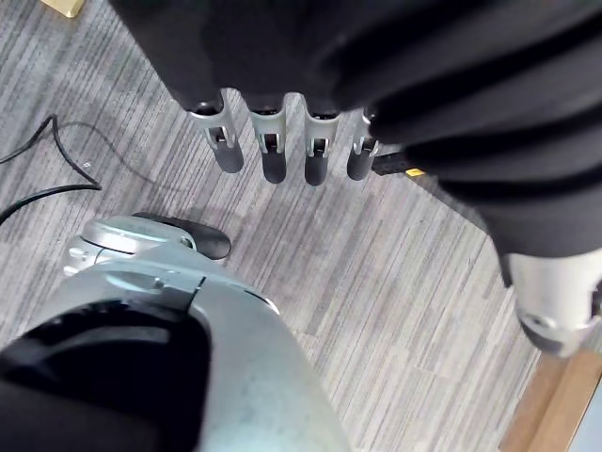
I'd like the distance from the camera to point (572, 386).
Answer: 41.0 in.
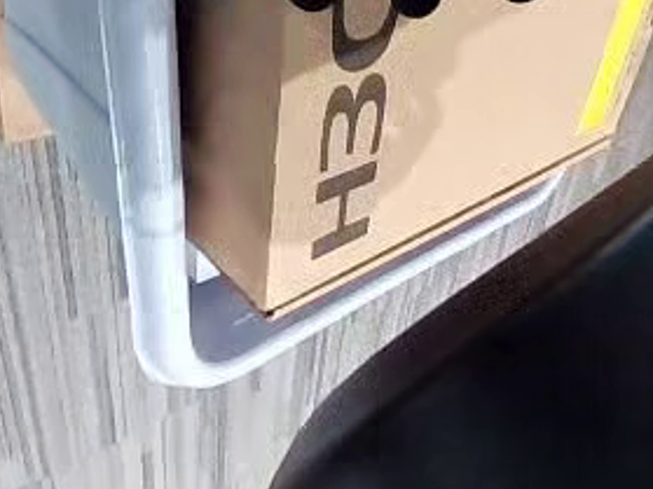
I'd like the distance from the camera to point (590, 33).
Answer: 16.4 in.
